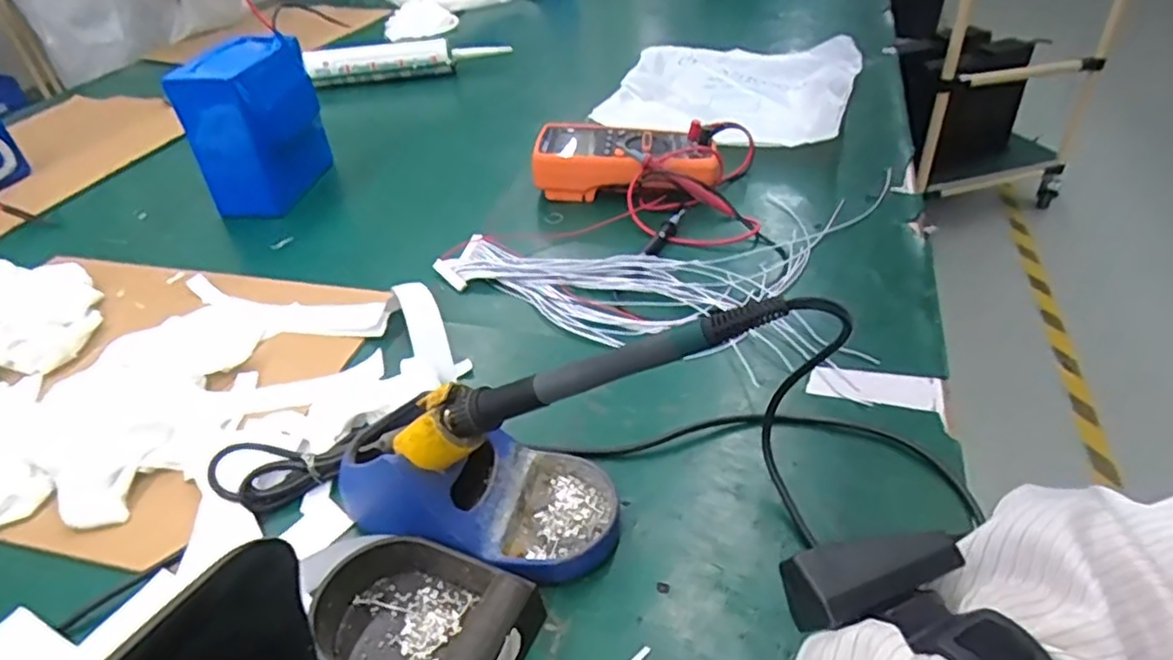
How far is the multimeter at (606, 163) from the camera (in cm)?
68.6
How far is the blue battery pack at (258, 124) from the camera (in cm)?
68.8
